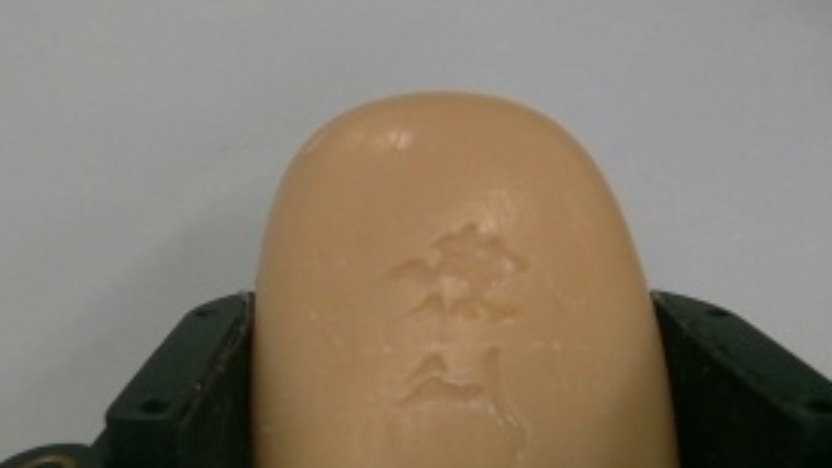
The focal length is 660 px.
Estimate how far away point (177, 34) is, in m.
0.205
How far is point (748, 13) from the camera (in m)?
0.218
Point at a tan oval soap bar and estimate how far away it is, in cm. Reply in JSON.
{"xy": [466, 454], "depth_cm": 7.3}
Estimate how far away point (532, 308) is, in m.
0.080
